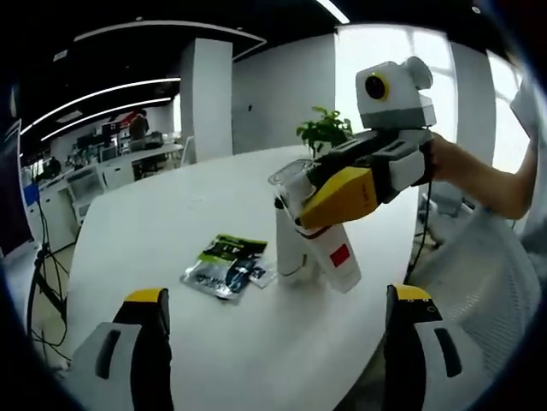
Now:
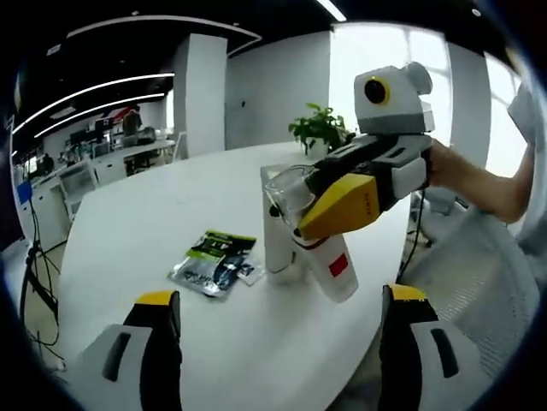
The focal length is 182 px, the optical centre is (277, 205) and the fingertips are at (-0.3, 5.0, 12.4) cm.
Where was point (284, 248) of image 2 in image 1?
[295, 251]
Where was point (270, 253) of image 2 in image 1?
[281, 256]
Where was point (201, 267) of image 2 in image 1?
[213, 270]
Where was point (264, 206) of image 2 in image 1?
[275, 208]
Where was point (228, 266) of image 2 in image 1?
[240, 270]
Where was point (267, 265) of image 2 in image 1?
[279, 268]
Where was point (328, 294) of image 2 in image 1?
[334, 287]
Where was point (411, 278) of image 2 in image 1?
[419, 280]
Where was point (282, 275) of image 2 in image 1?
[293, 277]
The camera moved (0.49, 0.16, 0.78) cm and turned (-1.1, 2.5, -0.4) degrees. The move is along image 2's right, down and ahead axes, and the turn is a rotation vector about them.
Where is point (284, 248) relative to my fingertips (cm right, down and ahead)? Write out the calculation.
Match in image 1: (295, 251)
Lens distortion: small
Corrected for the turn = (295, 251) rotated by (1.1, -2.5, 0.4) degrees = (287, 247)
Shift in x = 287 - 284 = 3 px, too small to triangulate
Estimated depth ~ 23.6 cm
Right of the camera = (x - centre x) * depth / focal length = (284 - 277) * 23.6 / 182 = 0.9 cm
Down from the camera = (y - centre y) * depth / focal length = (248 - 205) * 23.6 / 182 = 5.6 cm
Offset = (right, down, depth) - fingertips = (0.9, 5.6, 23.6) - (-0.3, 5.0, 12.4) = (1.2, 0.6, 11.2) cm
Between the fingers? no
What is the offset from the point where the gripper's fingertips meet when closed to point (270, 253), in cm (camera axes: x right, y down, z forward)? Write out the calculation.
Match in image 1: (281, 256)
Lens distortion: small
Corrected for the turn = (281, 256) rotated by (1.1, -2.5, 0.4) degrees = (273, 252)
Shift in x = 273 - 270 = 3 px, too small to triangulate
Estimated depth ~ 23.7 cm
Right of the camera = (x - centre x) * depth / focal length = (270 - 277) * 23.7 / 182 = -0.9 cm
Down from the camera = (y - centre y) * depth / focal length = (253 - 205) * 23.7 / 182 = 6.3 cm
Offset = (right, down, depth) - fingertips = (-0.9, 6.3, 23.7) - (-0.3, 5.0, 12.4) = (-0.6, 1.3, 11.3) cm
Between the fingers? no
